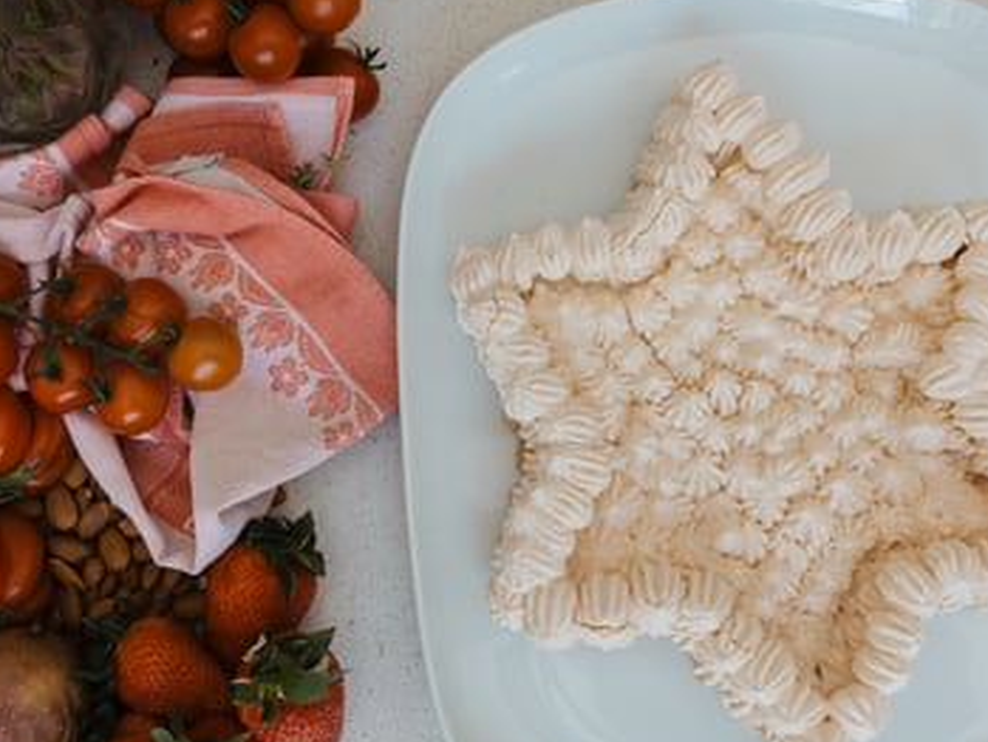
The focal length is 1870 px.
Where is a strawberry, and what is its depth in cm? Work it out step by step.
Position in the image: (261, 584)
Endpoints: (216, 652), (309, 514)
Size in the image = √((309 - 216)² + (652 - 514)²) = 166 px
Actual size ≈ 6.1 cm
Depth = focal length · actual size / size in the image = 1870 · 6.1 / 166 = 68.7 cm
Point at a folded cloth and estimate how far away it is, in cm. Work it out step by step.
Position in the image: (227, 270)
Endpoints: (137, 94), (278, 485)
Size in the image = √((278 - 137)² + (485 - 94)²) = 416 px
Actual size ≈ 15.6 cm
Depth = focal length · actual size / size in the image = 1870 · 15.6 / 416 = 70.1 cm
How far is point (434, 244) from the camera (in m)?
0.70
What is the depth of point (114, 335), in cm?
67.6
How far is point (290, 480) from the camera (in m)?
0.71
